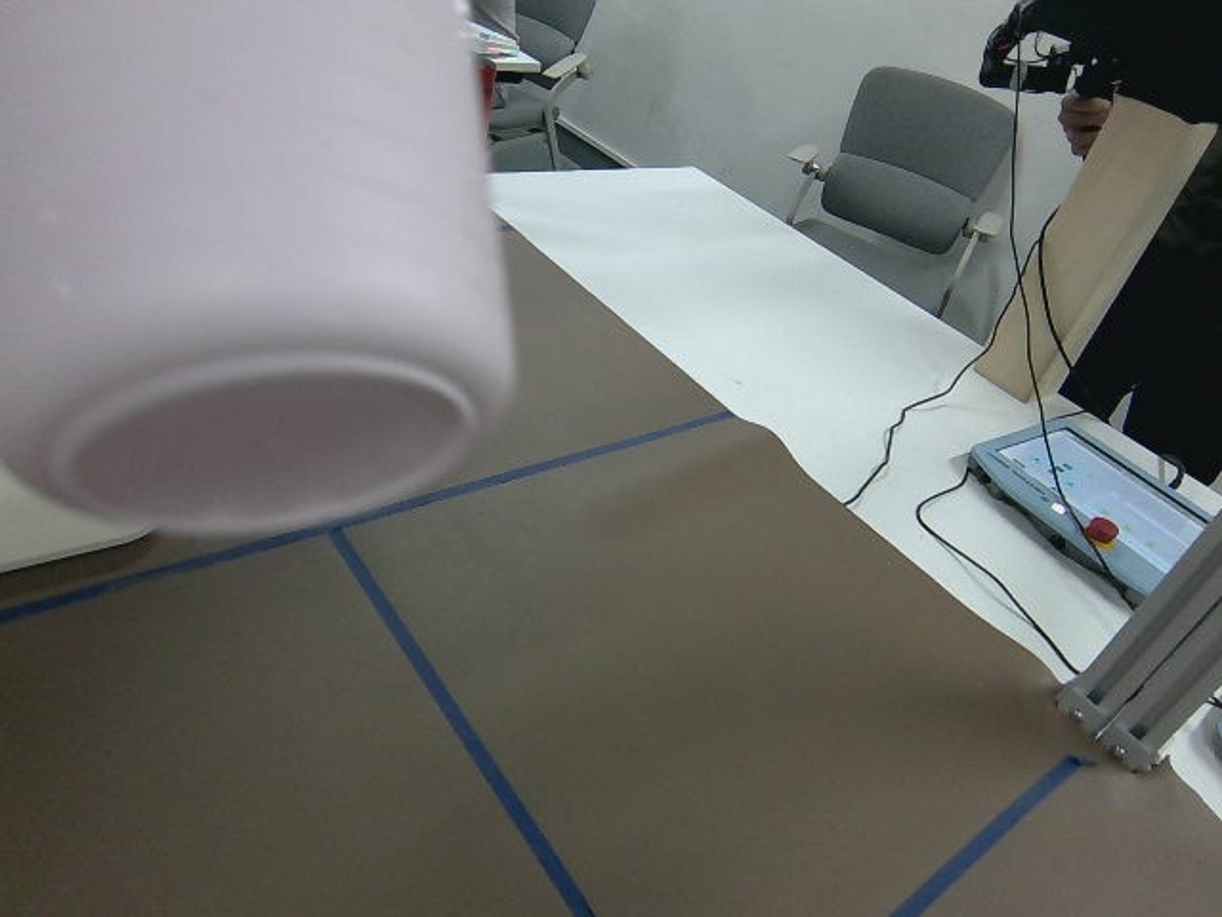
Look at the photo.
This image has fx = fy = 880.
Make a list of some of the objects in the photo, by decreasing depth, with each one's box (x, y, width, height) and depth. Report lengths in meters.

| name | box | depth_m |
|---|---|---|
| gray office chair | [787, 67, 225, 250] | 2.491 |
| wooden board | [976, 96, 240, 305] | 1.073 |

